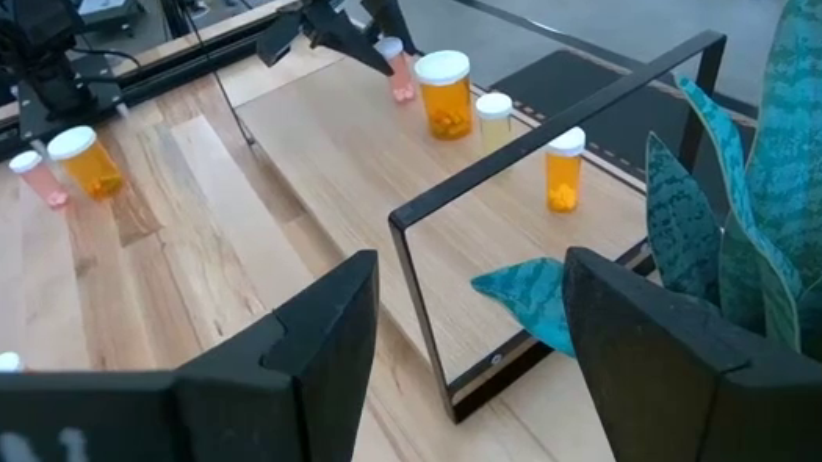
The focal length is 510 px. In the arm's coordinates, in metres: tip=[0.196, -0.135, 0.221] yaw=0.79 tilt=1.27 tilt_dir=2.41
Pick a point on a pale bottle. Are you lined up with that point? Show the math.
Pale bottle: pixel (493, 111)
Where the gripper would land, going straight down: below the picture
Error right in the picture ≈ 0.022 m
Error up in the picture ≈ 0.259 m
Picture right, in the arm's axes = (cos(yaw), sin(yaw)) = (cos(0.79), sin(0.79)) = (0.704, 0.710)
Picture up, in the arm's axes = (-sin(yaw), cos(yaw)) = (-0.710, 0.704)
Move = error right × picture right + error up × picture up = 0.022 × (0.704, 0.710) + 0.259 × (-0.710, 0.704) = (-0.168, 0.198) m
Goal = tip + move = (0.196, -0.135) + (-0.168, 0.198) = (0.028, 0.063) m
Length of the move = √((-0.168)² + 0.198²) = 0.260 m
Lined up (within 0.02 m)? 0.260 ≥ 0.02, so no
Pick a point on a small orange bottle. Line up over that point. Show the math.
Small orange bottle: pixel (564, 166)
Where the gripper would land, going straight down: below the picture
Error right in the picture ≈ 0.063 m
Error up in the picture ≈ 0.206 m
Picture right, in the arm's axes = (cos(yaw), sin(yaw)) = (cos(0.79), sin(0.79)) = (0.704, 0.710)
Picture up, in the arm's axes = (-sin(yaw), cos(yaw)) = (-0.710, 0.704)
Move = error right × picture right + error up × picture up = 0.063 × (0.704, 0.710) + 0.206 × (-0.710, 0.704) = (-0.102, 0.190) m
Goal = tip + move = (0.196, -0.135) + (-0.102, 0.190) = (0.094, 0.055) m
Length of the move = √((-0.102)² + 0.190²) = 0.216 m
Lined up before moving (within 0.02 m)? 0.216 ≥ 0.02, so no
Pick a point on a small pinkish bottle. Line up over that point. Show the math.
Small pinkish bottle: pixel (396, 69)
Where the gripper would land, going straight down: below the picture
Error right in the picture ≈ -0.060 m
Error up in the picture ≈ 0.381 m
Picture right, in the arm's axes = (cos(yaw), sin(yaw)) = (cos(0.79), sin(0.79)) = (0.704, 0.710)
Picture up, in the arm's axes = (-sin(yaw), cos(yaw)) = (-0.710, 0.704)
Move = error right × picture right + error up × picture up = -0.060 × (0.704, 0.710) + 0.381 × (-0.710, 0.704) = (-0.313, 0.226) m
Goal = tip + move = (0.196, -0.135) + (-0.313, 0.226) = (-0.117, 0.091) m
Length of the move = √((-0.313)² + 0.226²) = 0.386 m
Lined up before moving (within 0.02 m)? 0.386 ≥ 0.02, so no
